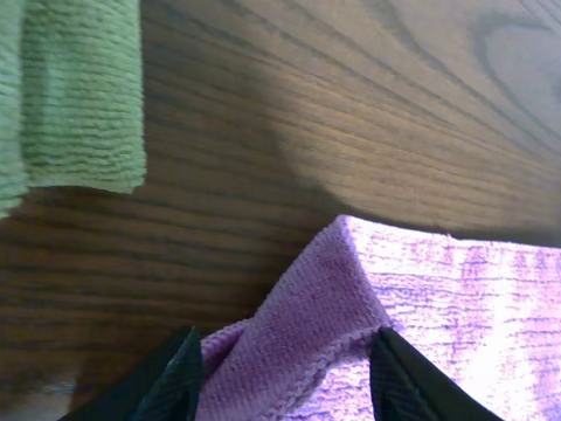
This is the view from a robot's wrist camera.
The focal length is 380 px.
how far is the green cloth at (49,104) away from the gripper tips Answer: About 7.5 cm.
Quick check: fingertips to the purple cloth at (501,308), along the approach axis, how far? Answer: About 8.6 cm.
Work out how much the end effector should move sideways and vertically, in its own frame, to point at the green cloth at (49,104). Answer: Left by 4.8 cm, up by 5.8 cm.
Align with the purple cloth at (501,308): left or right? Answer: Right.
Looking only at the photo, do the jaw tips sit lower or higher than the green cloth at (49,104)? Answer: Lower.
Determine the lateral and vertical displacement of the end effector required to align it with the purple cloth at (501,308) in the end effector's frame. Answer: Right by 11.7 cm, down by 6.1 cm.
